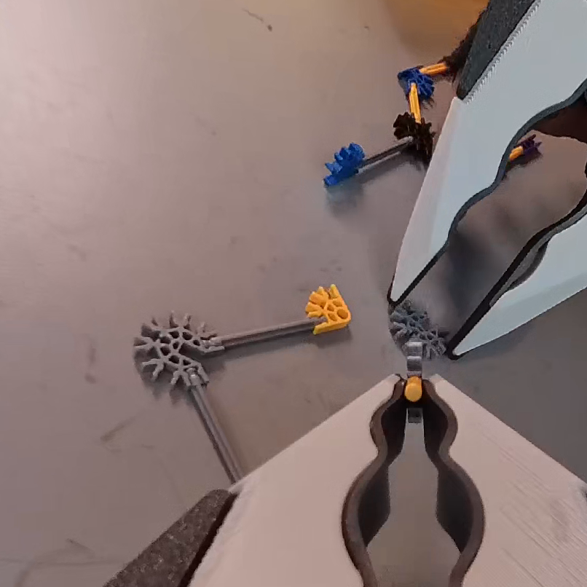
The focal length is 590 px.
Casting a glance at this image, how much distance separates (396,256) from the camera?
0.741 ft

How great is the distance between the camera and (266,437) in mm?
166

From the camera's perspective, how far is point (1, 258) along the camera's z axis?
0.574 feet

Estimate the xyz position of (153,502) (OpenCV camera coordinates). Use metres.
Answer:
(-0.033, 0.052, 0.146)

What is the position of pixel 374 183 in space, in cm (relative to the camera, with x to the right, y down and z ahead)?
(3.5, -4.0, 24.5)

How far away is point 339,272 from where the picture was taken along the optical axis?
21.2cm

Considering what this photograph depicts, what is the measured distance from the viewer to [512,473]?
91 mm

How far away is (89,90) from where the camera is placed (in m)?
0.219

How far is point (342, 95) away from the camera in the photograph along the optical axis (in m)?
0.268

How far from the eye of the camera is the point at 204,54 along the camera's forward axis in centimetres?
25.0

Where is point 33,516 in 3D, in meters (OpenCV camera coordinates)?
(-0.056, 0.051, 0.138)

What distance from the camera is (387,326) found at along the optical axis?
0.205 m
